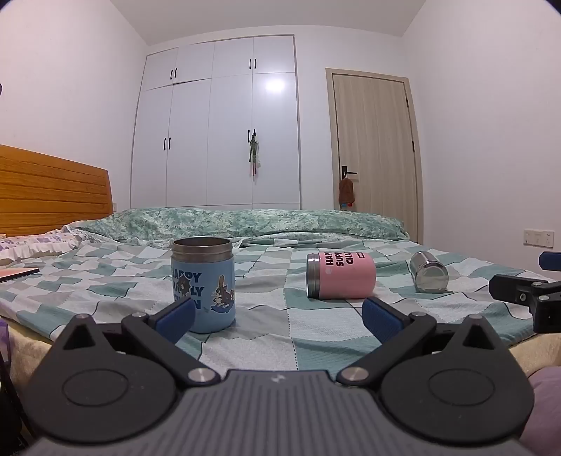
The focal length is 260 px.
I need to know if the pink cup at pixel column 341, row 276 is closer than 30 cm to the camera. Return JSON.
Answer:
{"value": false}
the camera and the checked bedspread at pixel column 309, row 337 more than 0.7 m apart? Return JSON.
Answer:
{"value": false}
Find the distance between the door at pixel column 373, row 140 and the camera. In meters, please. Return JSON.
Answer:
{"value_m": 2.339}
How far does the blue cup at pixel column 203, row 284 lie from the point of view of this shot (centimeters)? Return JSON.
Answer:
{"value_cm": 29.5}
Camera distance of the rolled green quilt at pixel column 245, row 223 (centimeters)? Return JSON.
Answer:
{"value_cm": 123.4}
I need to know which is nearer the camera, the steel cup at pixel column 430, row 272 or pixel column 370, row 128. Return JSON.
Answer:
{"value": "steel cup at pixel column 430, row 272"}
